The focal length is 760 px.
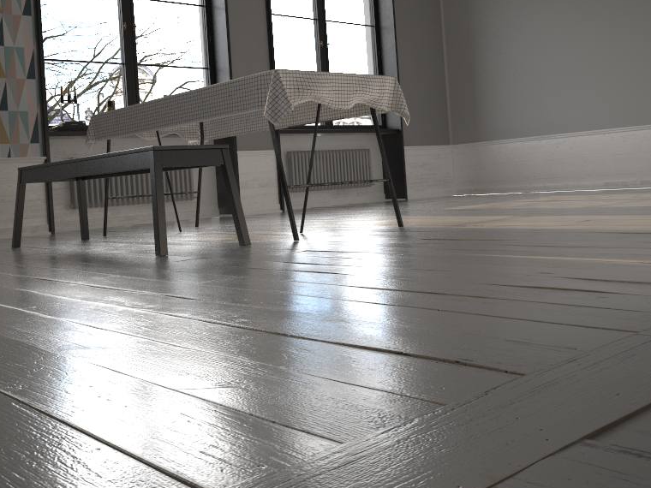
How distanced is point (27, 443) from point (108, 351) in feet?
1.52

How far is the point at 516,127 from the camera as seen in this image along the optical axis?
837 cm

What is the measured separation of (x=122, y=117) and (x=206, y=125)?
0.86 m

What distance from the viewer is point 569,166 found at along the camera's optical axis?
7978mm

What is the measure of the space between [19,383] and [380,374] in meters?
0.51

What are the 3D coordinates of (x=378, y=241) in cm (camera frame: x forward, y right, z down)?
(318, 22, -1)

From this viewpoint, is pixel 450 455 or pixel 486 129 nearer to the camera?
pixel 450 455

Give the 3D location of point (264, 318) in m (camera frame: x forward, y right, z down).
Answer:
(1.50, -0.12, 0.14)

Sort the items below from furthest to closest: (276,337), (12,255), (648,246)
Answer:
1. (12,255)
2. (648,246)
3. (276,337)

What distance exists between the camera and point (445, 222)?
410cm

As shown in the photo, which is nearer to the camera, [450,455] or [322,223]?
[450,455]

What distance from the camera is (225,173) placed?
11.0ft

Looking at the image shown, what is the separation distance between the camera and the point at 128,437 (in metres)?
0.81

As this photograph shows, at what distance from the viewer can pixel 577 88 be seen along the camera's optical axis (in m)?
7.81

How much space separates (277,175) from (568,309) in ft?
19.5

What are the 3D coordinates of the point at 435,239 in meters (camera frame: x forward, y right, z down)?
(3.08, 0.44, -0.02)

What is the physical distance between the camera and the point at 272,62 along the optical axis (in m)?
7.13

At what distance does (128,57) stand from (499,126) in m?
4.26

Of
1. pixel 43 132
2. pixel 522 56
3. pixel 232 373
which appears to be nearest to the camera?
pixel 232 373

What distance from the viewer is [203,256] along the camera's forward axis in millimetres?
2951

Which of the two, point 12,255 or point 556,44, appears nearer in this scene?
point 12,255

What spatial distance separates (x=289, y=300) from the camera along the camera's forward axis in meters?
1.71

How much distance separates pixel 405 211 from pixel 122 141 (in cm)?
256
